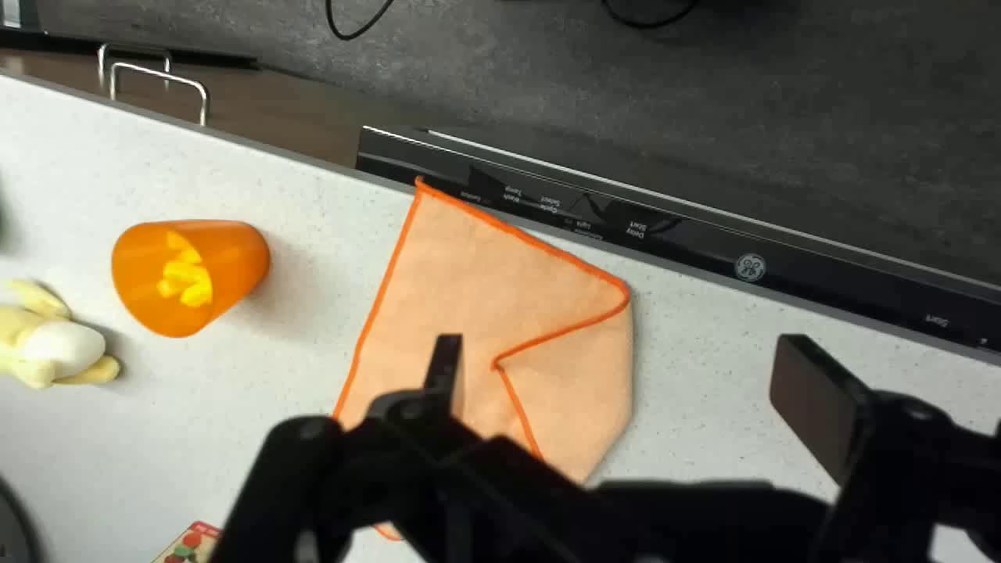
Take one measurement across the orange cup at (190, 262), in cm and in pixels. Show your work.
Real size ≈ 7.5 cm
Edge pixels: (188, 220), (195, 332)
Size in pixels = √((195 - 188)² + (332 - 220)²) = 112 px
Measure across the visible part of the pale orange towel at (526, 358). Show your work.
Real size ≈ 19.7 cm
Edge pixels: (374, 301), (631, 397)
Size in pixels = √((631 - 374)² + (397 - 301)²) = 274 px
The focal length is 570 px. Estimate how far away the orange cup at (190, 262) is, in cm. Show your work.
Depth = focal length × real size / size in pixels = 570 × 7.5 / 112 = 38.2 cm
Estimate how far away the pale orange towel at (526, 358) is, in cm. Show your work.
Depth = focal length × real size / size in pixels = 570 × 19.7 / 274 = 41.0 cm
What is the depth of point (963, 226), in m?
1.00
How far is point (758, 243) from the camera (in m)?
0.41
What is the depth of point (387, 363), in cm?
43.8
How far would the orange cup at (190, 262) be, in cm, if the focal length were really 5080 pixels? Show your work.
Depth = focal length × real size / size in pixels = 5080 × 7.5 / 112 = 340.2 cm
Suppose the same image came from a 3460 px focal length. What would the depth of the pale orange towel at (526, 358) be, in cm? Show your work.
Depth = focal length × real size / size in pixels = 3460 × 19.7 / 274 = 248.8 cm
